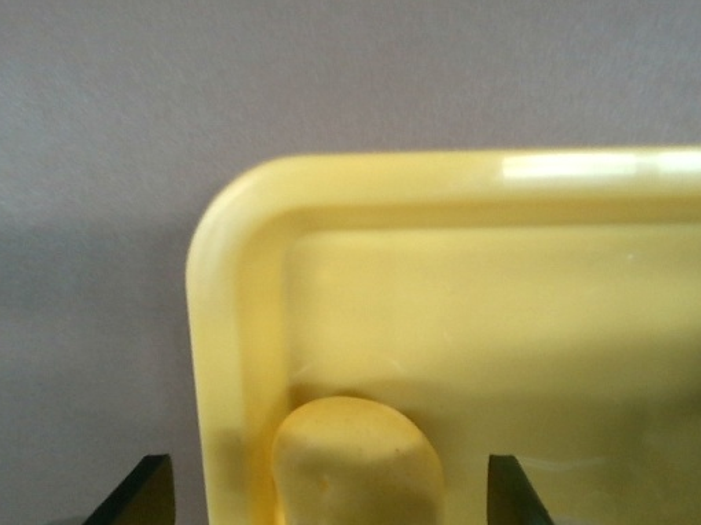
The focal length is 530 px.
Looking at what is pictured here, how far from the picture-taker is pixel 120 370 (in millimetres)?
193

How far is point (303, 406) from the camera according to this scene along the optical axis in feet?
0.585

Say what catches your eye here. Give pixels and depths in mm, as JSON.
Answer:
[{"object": "tray", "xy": [499, 179], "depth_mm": 157}]

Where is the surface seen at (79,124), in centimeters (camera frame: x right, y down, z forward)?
(-9.0, -4.6, 18.2)

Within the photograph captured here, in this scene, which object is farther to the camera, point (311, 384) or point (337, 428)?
point (311, 384)

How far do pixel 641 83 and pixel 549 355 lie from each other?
0.095 m

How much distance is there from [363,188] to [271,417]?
0.088m

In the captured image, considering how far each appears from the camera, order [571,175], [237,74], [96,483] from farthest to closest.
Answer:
1. [96,483]
2. [237,74]
3. [571,175]

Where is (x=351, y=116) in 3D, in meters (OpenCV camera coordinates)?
(0.000, -0.048, 0.176)

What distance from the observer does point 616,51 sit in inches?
6.75

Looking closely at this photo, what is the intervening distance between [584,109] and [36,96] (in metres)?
0.181

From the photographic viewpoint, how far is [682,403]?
183 millimetres

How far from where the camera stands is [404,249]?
0.180 m

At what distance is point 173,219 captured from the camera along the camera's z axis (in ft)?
0.609

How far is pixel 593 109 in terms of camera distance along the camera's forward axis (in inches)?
6.85

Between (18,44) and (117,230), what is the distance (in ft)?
0.219

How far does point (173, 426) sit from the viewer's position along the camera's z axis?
0.644 feet

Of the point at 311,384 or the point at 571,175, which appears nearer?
the point at 571,175
